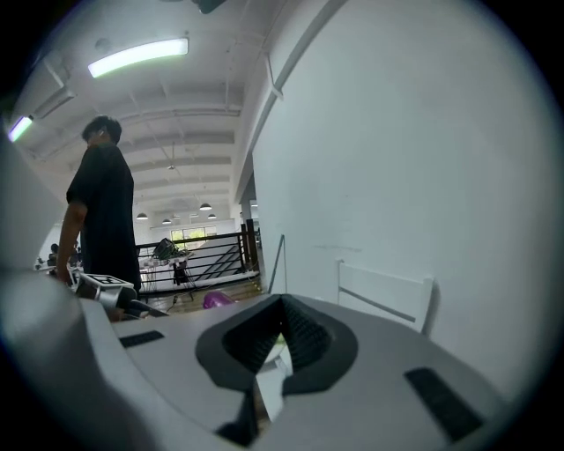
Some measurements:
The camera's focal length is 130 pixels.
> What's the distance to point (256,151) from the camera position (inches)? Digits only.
60.0
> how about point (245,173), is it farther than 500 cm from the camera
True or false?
False
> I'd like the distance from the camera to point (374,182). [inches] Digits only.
13.3
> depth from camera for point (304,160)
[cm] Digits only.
64.2
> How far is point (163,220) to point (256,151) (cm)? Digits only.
573.9
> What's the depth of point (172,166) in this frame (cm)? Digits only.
276.5
